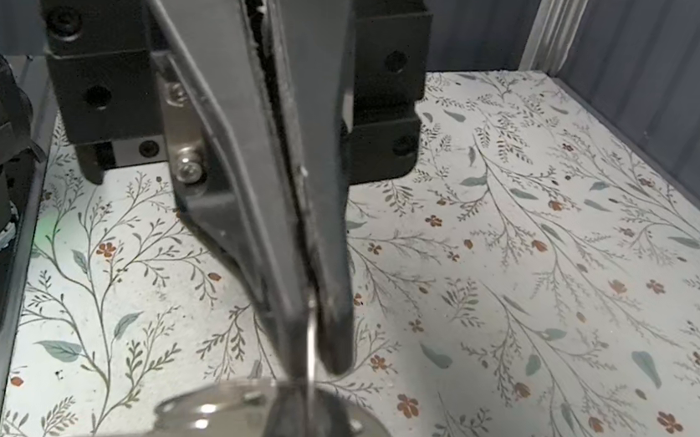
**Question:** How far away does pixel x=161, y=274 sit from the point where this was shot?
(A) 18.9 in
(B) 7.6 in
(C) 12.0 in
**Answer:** A

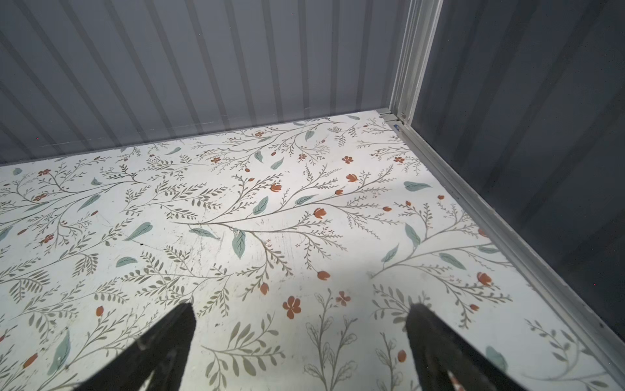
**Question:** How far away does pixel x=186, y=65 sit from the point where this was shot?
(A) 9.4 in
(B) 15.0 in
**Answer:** B

